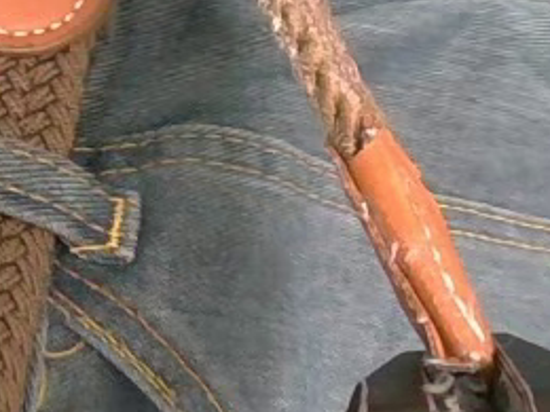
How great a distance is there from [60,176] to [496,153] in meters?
0.094

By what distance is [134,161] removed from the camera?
16.0 centimetres

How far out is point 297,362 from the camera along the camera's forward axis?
0.502ft

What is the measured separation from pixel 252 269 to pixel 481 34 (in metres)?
0.081

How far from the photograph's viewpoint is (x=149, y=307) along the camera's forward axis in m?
0.151

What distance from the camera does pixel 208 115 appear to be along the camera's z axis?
16.4cm

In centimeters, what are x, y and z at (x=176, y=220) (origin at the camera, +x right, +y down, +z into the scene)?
(-1.7, 0.3, 15.7)

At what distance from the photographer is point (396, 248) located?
0.086m

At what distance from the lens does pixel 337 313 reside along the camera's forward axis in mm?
157

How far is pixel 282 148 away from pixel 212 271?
0.090ft

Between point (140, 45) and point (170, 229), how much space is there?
3.8 cm

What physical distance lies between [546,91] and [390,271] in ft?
0.408

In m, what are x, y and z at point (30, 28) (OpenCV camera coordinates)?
(-0.039, -0.028, 0.147)

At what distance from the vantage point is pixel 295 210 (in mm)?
159

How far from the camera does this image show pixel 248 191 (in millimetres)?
159

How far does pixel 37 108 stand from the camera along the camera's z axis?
147 mm

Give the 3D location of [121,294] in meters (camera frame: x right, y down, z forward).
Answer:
(-0.026, 0.016, 0.151)

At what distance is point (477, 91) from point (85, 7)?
0.281 ft
